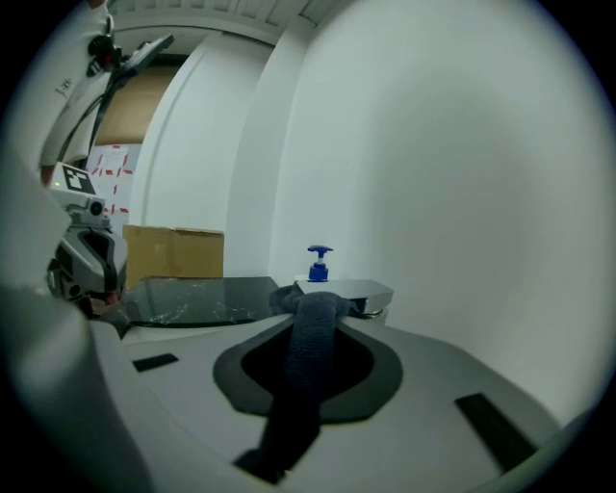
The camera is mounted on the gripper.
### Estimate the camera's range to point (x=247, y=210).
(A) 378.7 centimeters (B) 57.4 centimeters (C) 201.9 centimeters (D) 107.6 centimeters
(B)

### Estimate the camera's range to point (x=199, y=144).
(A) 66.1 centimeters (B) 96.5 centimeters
(A)

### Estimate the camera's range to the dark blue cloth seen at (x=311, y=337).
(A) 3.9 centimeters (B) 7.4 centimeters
(B)

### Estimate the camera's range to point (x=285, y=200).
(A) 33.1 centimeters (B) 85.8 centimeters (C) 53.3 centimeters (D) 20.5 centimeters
(C)

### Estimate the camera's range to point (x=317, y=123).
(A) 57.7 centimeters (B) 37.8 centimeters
(B)

